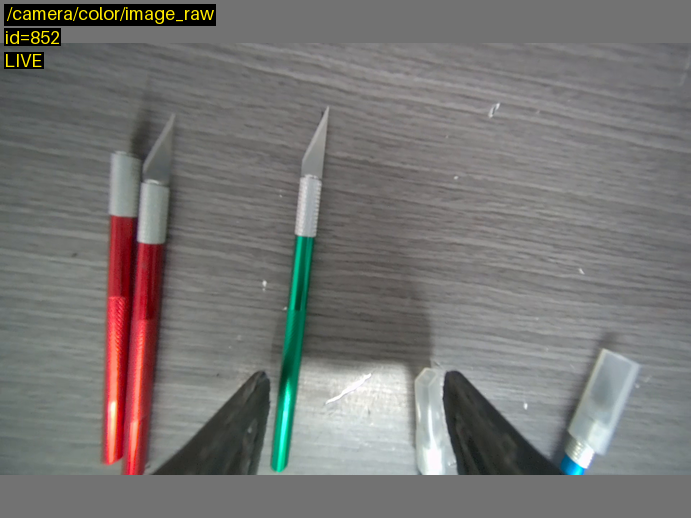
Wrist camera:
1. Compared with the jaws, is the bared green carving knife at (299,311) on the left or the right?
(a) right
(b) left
(b)
